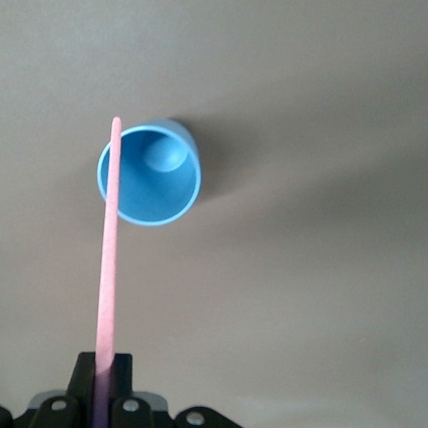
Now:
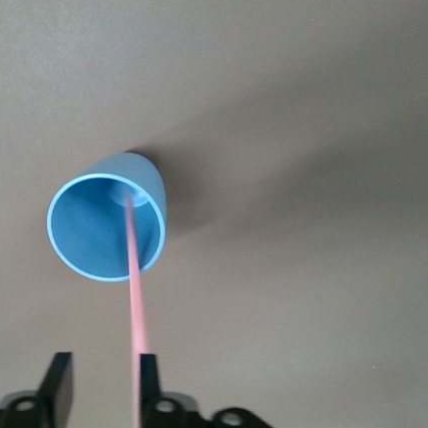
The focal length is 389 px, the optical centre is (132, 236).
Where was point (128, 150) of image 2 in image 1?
[167, 118]
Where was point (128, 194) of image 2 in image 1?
[162, 158]
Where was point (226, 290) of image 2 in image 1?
[238, 256]
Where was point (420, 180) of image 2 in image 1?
[424, 169]
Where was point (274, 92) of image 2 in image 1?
[303, 77]
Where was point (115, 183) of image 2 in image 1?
[151, 148]
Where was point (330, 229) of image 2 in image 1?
[339, 207]
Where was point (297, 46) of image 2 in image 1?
[328, 37]
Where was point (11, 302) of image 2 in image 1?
[39, 252]
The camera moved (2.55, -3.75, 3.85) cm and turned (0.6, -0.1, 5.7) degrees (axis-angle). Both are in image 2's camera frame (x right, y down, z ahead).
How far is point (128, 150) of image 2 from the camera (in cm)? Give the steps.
Match in image 1: (167, 118)
Lens distortion: small
Corrected for the turn = (167, 118) rotated by (-0.6, 0.1, -5.7) degrees = (156, 119)
Disparity in y = 119 − 150 = -31 px
Pixels from centre = 119 − 236 = -117 px
Depth = (focal length × move down − pixels from centre × move ahead) ÷ disparity = (389 × (-3.75) − (-117) × 3.85) ÷ (-31) = (-1458.75 − (-450.45)) ÷ (-31) = -1008.3 ÷ (-31) = 32.5 cm
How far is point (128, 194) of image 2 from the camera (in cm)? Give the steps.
Match in image 1: (162, 158)
Lens distortion: small
Corrected for the turn = (162, 158) rotated by (-0.6, 0.1, -5.7) degrees = (155, 160)
Disparity in y = 160 − 194 = -34 px
Pixels from centre = 160 − 236 = -76 px
Depth = (focal length × move down − pixels from centre × move ahead) ÷ disparity = (389 × (-3.75) − (-76) × 3.85) ÷ (-34) = (-1458.75 − (-292.6)) ÷ (-34) = -1166.15 ÷ (-34) = 34.3 cm
